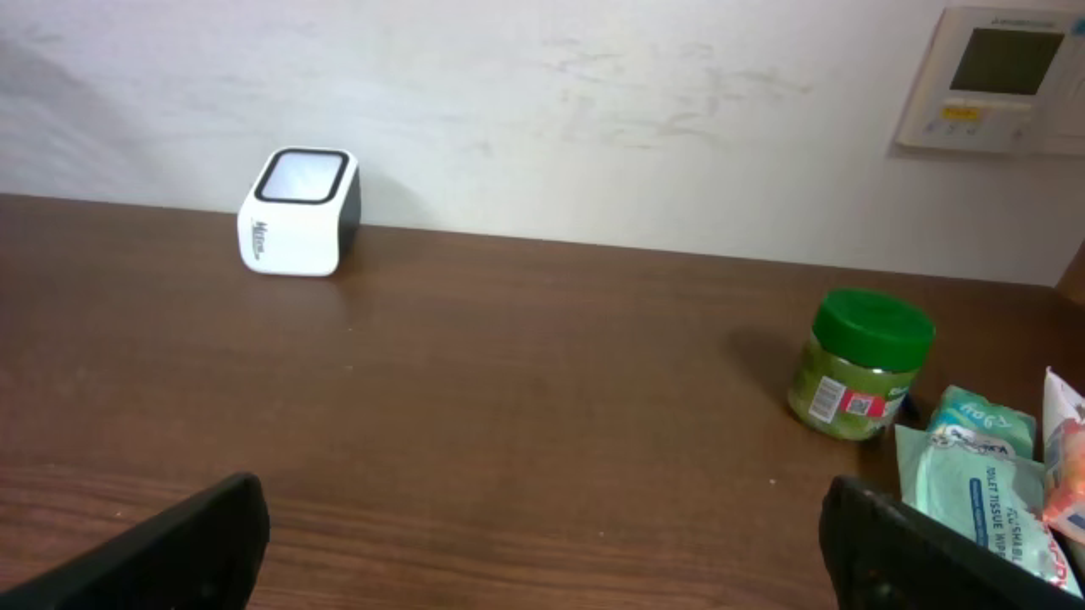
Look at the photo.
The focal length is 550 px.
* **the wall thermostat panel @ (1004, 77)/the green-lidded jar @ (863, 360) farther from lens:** The wall thermostat panel.
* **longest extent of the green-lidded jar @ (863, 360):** 10.0 cm.
